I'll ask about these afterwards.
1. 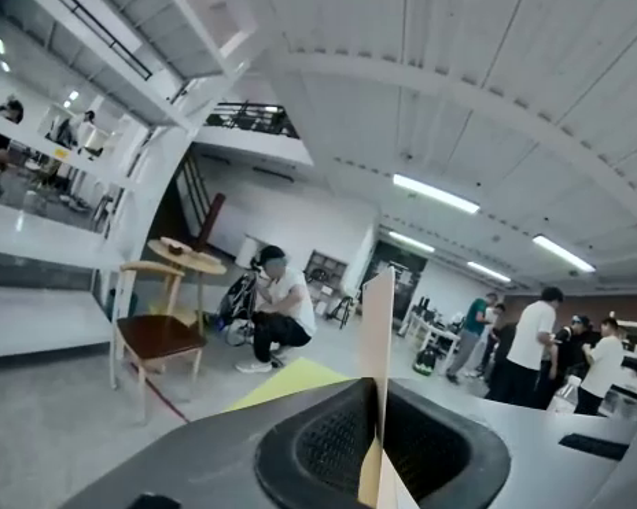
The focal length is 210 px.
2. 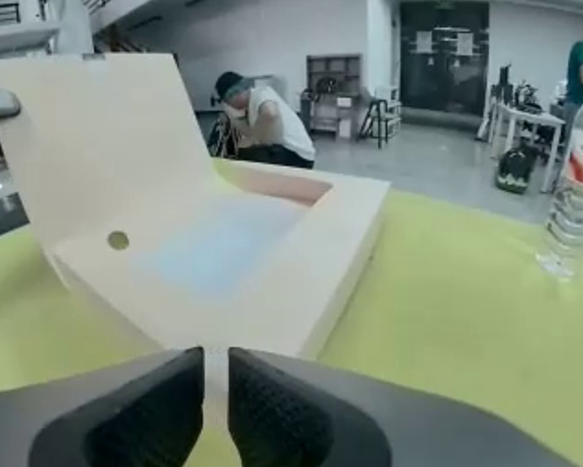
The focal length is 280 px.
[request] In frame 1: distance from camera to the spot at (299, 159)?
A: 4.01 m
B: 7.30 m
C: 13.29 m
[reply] A
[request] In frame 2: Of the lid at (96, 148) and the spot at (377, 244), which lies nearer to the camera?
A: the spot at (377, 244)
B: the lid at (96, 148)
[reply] B
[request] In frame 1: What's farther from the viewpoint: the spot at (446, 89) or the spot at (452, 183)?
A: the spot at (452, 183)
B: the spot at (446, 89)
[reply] A
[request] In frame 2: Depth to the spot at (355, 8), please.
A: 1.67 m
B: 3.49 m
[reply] B
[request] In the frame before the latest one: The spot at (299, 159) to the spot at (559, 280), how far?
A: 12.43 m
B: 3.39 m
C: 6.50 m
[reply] C
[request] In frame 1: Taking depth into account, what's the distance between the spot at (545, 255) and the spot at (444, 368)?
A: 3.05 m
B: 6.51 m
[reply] A
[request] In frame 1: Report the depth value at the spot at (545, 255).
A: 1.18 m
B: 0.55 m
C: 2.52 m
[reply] C
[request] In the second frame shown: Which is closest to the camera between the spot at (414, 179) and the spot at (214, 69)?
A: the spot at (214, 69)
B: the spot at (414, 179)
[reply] B
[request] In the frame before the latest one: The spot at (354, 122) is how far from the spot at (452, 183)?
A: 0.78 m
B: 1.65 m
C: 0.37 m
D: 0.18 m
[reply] B
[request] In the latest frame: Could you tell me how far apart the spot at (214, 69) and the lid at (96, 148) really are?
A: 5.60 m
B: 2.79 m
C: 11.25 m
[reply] A
